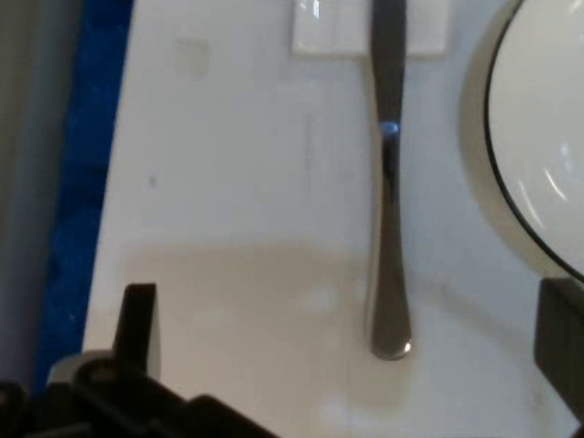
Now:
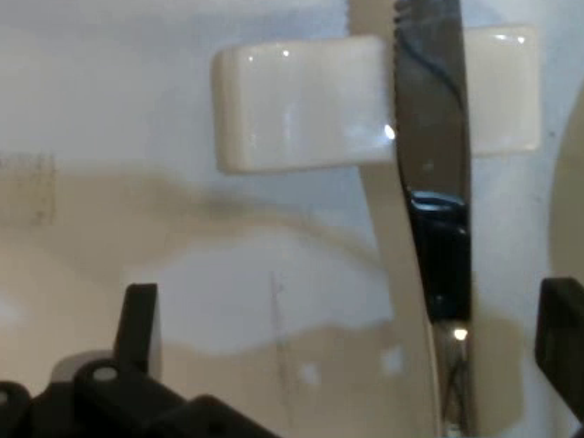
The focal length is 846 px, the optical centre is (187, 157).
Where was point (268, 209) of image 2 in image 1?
[311, 79]
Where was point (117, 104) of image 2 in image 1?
[244, 20]
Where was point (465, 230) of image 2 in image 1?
[402, 93]
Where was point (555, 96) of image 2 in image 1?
[469, 33]
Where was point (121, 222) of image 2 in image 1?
[238, 79]
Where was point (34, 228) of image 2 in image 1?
[197, 77]
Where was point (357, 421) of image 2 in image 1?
[343, 193]
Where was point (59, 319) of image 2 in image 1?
[203, 123]
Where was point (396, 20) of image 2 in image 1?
out of view
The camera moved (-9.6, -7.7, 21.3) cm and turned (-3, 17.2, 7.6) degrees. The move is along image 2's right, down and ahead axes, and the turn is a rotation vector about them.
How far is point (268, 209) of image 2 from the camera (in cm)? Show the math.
Match in image 1: (311, 79)
Lens distortion: small
Without the rotation = (311, 79) rotated by (3, -17.2, -7.6) degrees = (41, 35)
Disparity in x = 41 − 268 = -227 px
Pixels from centre = 41 − 187 = -146 px
Depth = (focal length × move right − pixels from centre × move ahead) ÷ disparity = (846 × (-9.6) − (-146) × 21.3) ÷ (-227) = (-8121.6 − (-3109.8)) ÷ (-227) = -5011.8 ÷ (-227) = 22.1 cm
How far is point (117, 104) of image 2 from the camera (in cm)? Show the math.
Match in image 1: (244, 20)
Lens distortion: small
Without the rotation = (244, 20) rotated by (3, -17.2, -7.6) degrees = (-37, -20)
Disparity in x = -37 − 117 = -154 px
Pixels from centre = -37 − 187 = -224 px
Depth = (focal length × move right − pixels from centre × move ahead) ÷ disparity = (846 × (-9.6) − (-224) × 21.3) ÷ (-154) = (-8121.6 − (-4771.2)) ÷ (-154) = -3350.4 ÷ (-154) = 21.8 cm
